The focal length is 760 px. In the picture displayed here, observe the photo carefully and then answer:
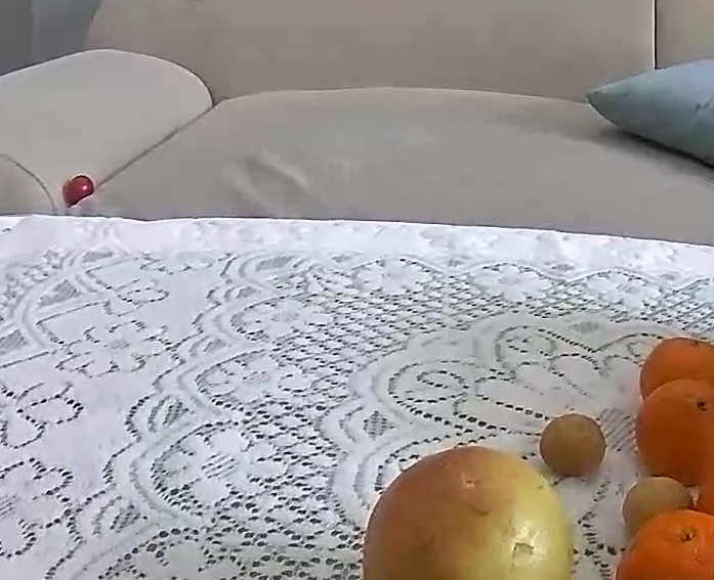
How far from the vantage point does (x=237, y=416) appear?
34.7 cm

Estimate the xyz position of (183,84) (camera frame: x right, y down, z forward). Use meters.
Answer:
(-0.282, -0.340, 1.194)

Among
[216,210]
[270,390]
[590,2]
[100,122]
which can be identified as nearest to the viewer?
[270,390]

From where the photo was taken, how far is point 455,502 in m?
0.205

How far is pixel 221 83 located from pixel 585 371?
105.7 centimetres

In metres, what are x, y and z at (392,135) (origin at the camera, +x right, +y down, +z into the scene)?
(0.036, -0.170, 0.824)

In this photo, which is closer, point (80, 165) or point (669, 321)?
point (669, 321)

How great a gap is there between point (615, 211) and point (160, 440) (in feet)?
1.543

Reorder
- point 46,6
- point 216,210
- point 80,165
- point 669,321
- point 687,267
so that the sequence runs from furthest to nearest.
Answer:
1. point 46,6
2. point 80,165
3. point 216,210
4. point 687,267
5. point 669,321

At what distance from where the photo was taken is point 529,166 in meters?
0.744

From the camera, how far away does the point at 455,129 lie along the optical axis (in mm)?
860

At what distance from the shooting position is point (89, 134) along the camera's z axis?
0.873 meters

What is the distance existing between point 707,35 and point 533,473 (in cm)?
124.7

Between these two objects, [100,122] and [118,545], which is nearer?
[118,545]

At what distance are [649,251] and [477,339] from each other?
21.5 cm

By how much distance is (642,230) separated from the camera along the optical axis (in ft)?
2.033

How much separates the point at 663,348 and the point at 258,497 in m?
0.197

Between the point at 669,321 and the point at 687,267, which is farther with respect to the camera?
the point at 687,267

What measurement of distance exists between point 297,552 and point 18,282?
343 mm

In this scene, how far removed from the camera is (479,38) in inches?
48.89

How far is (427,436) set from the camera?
33.3 cm

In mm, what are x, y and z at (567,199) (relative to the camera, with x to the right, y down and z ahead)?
(185, -84, 665)

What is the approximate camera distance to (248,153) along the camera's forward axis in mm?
784
